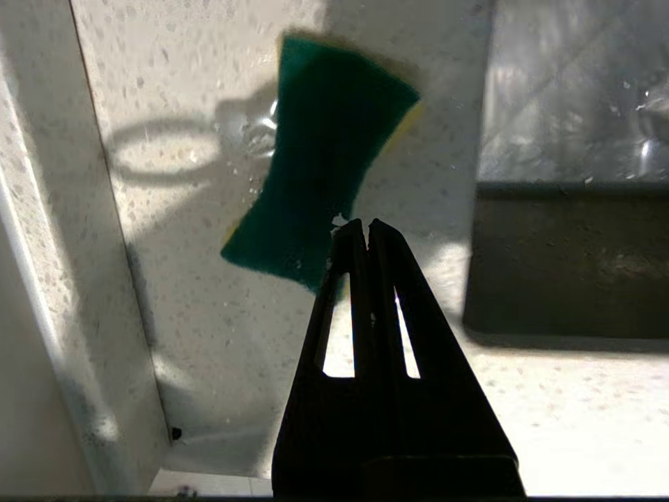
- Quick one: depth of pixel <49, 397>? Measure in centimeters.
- 18.9 centimeters
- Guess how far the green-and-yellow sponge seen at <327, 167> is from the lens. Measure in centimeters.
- 17.0 centimeters
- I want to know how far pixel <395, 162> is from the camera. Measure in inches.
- 7.7 inches
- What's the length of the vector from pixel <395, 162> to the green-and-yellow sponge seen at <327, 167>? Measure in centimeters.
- 3.9 centimeters
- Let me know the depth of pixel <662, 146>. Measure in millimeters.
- 381 millimeters
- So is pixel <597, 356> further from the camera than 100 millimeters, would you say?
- yep
